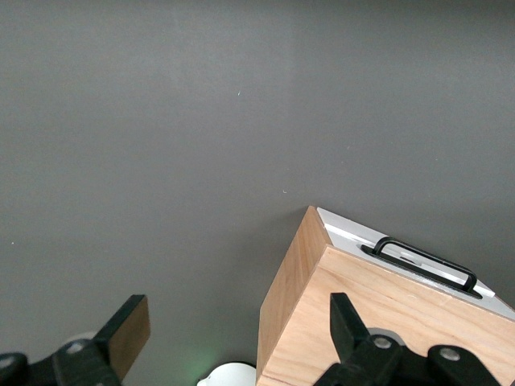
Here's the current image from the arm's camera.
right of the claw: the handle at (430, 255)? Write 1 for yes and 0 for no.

1

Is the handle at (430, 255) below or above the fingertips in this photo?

above

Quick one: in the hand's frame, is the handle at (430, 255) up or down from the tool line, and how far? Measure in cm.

down by 6.1 cm

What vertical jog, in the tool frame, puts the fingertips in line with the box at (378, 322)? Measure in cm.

down by 14.0 cm

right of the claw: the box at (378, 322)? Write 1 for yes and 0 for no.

1

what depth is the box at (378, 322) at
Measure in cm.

43.8 cm

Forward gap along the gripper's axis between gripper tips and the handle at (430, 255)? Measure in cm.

32.7 cm

